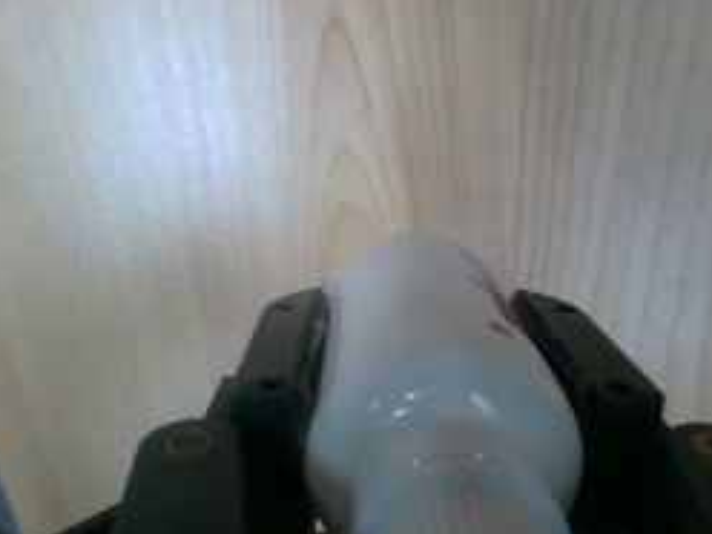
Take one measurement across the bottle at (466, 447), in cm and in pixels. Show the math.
Physical span ≈ 3.2 cm
Opposite edges: (308, 449), (578, 446)
Apparent span = sqrt((578 - 308)^2 + (449 - 446)^2) = 270 px
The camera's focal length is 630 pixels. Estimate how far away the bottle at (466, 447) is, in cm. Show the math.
Distance from the camera = focal length * physical span / apparent span = 630 * 3.2 / 270 = 7.5 cm
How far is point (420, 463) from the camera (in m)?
0.066
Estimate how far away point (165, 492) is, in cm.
6.4
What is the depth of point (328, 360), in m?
0.086
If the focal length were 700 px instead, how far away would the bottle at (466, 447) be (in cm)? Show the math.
Distance from the camera = focal length * physical span / apparent span = 700 * 3.2 / 270 = 8.3 cm
